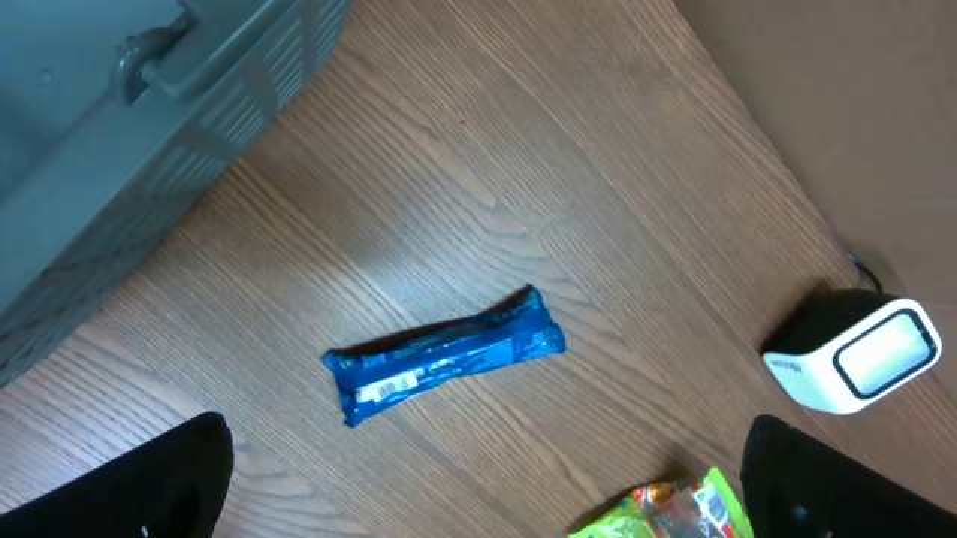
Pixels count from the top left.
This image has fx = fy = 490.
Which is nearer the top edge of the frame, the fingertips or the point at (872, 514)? The fingertips
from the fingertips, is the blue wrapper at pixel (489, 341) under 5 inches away No
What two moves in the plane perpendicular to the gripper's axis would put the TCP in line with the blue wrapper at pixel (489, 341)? 0.3 inches right, 6.1 inches down
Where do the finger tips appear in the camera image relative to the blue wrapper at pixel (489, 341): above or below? Below
